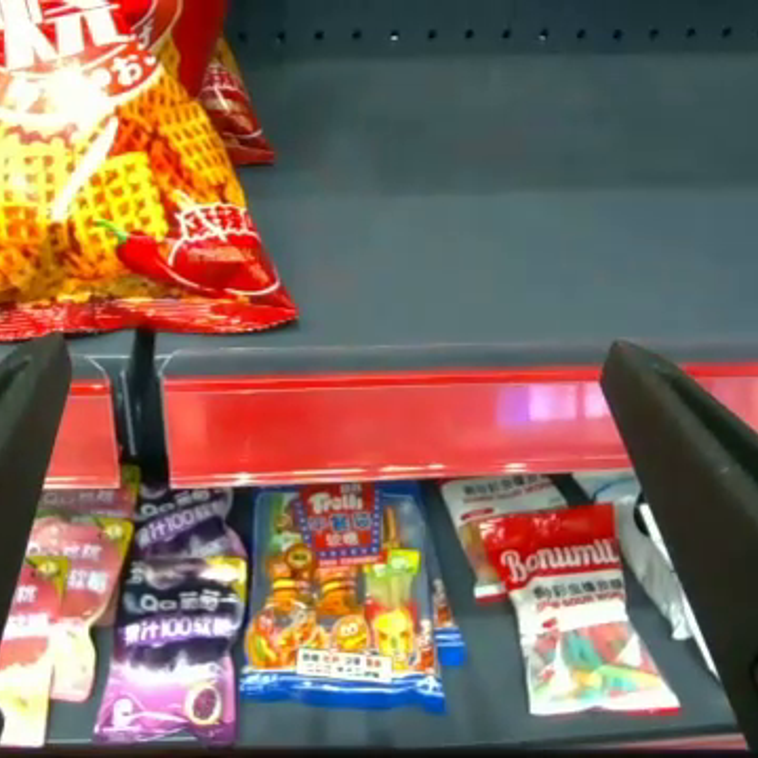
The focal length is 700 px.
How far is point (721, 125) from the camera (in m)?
0.339
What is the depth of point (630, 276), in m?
0.250
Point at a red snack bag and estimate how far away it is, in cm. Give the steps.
Pixel: (554, 546)
Edges: (550, 513), (604, 708)
Size in the image = √((604 - 550)² + (708 - 513)²) = 202 px
Physical size ≈ 14.0 cm
Depth = focal length · physical size / size in the image = 700 · 14.0 / 202 = 48.5 cm
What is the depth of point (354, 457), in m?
0.221
